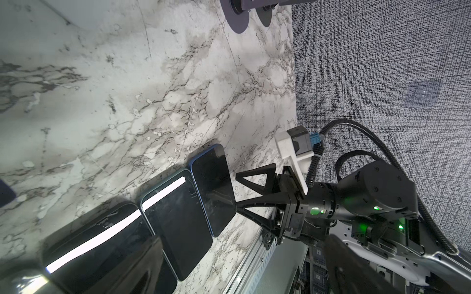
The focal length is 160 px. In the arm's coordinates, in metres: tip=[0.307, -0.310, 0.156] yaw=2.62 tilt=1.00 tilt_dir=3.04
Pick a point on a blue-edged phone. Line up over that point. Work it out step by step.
Blue-edged phone: at (208, 165)
Where the gripper would land: (127, 192)
Offset right in the picture: about 0.109 m
Offset up in the picture: about 0.009 m
Picture right, in the arm's axes = (cos(yaw), sin(yaw)) = (cos(2.62), sin(2.62)) = (-0.867, 0.498)
Picture up, in the arm's axes = (-sin(yaw), cos(yaw)) = (-0.498, -0.867)
Move = offset right * picture right + offset up * picture up = 0.109 * (-0.867, 0.498) + 0.009 * (-0.498, -0.867) = (-0.099, 0.046) m
Goal = tip + move = (0.307, -0.310) + (-0.099, 0.046) = (0.208, -0.264) m
Distance to move = sqrt((-0.099)^2 + 0.046^2) = 0.109 m
Already lined up (within 0.02 m)? 0.109 >= 0.02, so no
